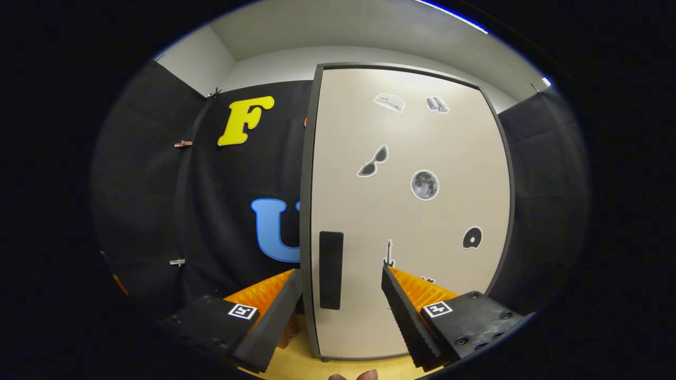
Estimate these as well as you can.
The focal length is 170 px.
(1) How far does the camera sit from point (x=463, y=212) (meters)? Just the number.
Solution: 0.213
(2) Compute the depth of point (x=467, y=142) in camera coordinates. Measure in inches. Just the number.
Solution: 8.6
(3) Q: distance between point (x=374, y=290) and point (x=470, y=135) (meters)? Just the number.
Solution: 0.343
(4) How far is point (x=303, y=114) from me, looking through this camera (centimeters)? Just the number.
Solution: 72.3
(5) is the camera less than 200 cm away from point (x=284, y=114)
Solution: Yes
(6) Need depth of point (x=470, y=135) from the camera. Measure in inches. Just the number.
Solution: 8.6
